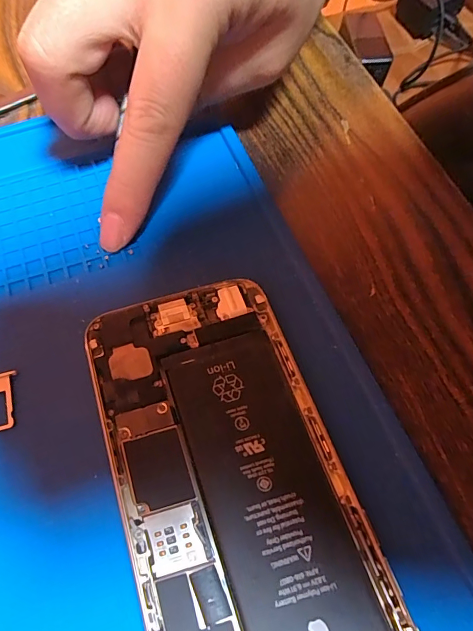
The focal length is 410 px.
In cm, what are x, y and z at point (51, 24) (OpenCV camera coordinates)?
(-6.0, -9.2, 13.4)

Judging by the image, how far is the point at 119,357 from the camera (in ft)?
0.44

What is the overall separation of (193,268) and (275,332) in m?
0.04

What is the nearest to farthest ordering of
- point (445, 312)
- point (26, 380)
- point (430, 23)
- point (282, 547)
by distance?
point (282, 547) < point (26, 380) < point (445, 312) < point (430, 23)

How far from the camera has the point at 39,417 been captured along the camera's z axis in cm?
12.5

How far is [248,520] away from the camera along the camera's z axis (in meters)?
0.11

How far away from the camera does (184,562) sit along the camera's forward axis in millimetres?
104

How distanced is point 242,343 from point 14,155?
14.5 cm

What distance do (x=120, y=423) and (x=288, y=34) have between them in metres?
0.16

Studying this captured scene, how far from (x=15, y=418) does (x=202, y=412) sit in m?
0.06

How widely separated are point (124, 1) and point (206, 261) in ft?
0.29

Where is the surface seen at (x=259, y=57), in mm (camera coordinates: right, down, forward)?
(7, -98, 173)

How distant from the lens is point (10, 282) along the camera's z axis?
153 mm

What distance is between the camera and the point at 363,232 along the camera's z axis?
0.586 feet

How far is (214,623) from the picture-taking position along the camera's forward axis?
0.320 feet

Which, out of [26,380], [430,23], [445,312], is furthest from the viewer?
[430,23]

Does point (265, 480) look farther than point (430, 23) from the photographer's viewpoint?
No

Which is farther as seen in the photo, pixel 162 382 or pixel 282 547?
pixel 162 382

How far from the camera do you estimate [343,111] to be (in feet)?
0.71

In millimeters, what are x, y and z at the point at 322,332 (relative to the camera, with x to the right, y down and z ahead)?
(29, 8, 150)

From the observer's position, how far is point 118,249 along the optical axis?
16.3cm

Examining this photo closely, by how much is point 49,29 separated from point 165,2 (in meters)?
0.04

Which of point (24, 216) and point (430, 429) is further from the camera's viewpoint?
point (24, 216)
